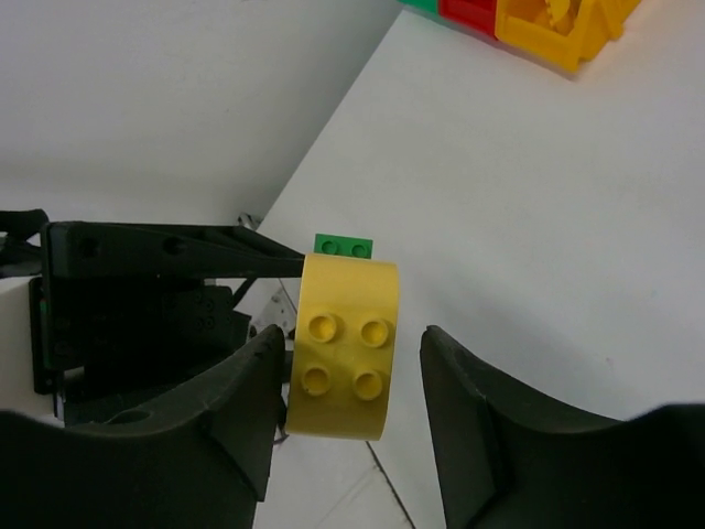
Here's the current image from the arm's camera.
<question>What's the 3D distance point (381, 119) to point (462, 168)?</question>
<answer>18.7 cm.</answer>
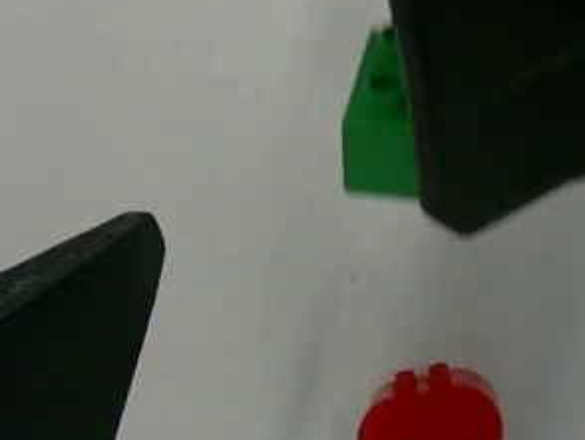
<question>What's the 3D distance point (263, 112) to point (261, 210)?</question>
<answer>4.7 cm.</answer>
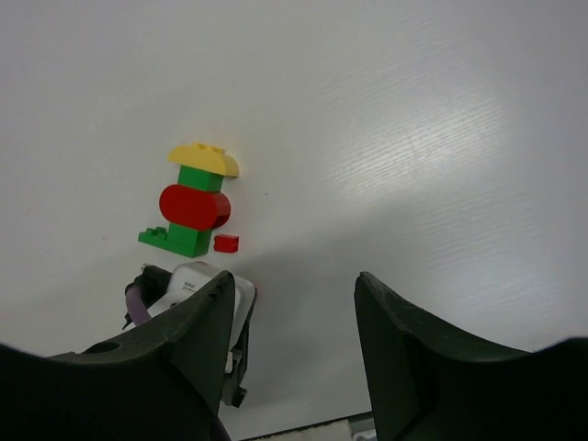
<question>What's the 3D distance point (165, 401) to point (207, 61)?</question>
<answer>35.0 cm.</answer>
